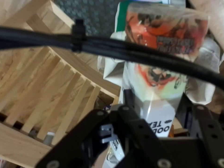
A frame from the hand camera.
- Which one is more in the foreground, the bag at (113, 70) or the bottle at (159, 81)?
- The bottle
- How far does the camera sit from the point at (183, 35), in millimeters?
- Approximately 117 mm
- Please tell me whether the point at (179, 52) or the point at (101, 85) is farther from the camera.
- The point at (101, 85)
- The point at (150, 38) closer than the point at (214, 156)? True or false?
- False
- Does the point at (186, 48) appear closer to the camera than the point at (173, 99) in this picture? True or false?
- True
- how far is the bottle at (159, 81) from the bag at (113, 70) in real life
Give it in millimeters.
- Approximately 309 mm
